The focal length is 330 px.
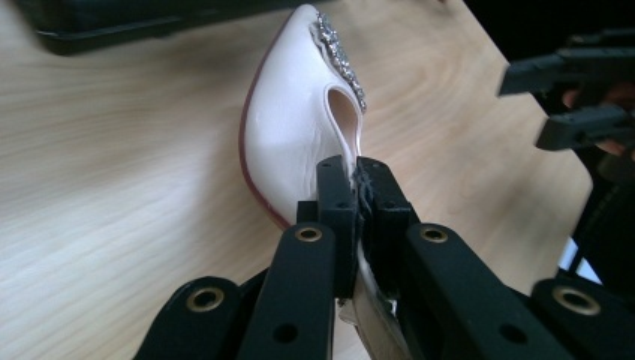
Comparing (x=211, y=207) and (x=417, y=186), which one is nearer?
(x=211, y=207)

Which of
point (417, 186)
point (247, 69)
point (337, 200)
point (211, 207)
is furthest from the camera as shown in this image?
point (417, 186)

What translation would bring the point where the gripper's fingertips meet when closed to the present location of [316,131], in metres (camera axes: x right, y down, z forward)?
(-0.010, -0.028, 0.024)

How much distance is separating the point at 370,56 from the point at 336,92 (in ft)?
0.61

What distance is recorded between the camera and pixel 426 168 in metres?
0.30

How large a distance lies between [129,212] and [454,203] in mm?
260

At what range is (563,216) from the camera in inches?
15.18

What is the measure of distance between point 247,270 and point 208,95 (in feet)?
0.39

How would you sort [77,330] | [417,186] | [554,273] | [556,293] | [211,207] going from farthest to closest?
[554,273], [417,186], [211,207], [77,330], [556,293]

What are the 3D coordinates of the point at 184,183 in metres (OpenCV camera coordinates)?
(-0.078, 0.002, 0.191)

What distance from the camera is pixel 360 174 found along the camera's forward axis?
109 mm

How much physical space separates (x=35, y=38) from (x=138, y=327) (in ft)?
0.55

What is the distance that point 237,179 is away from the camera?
207mm

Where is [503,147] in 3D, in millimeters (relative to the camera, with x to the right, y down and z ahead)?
(218, -38, 379)

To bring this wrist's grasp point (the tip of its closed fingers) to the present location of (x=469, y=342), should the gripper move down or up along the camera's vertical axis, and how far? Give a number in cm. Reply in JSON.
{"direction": "down", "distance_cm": 1.7}

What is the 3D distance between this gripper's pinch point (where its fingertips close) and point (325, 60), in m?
0.09

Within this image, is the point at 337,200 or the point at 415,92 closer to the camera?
the point at 337,200

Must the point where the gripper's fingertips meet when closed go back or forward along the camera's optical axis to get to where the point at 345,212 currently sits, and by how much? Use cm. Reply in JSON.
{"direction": "back", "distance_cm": 3.1}

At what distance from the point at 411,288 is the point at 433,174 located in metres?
0.24

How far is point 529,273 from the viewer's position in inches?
12.38

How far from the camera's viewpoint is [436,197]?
291 millimetres

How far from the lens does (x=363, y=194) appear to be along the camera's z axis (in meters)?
0.10

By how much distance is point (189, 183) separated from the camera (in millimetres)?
192

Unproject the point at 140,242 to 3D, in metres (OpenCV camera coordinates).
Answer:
(-0.093, 0.032, 0.169)

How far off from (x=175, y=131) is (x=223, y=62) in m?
0.07

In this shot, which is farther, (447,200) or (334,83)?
(447,200)

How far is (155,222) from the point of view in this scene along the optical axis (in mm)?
176
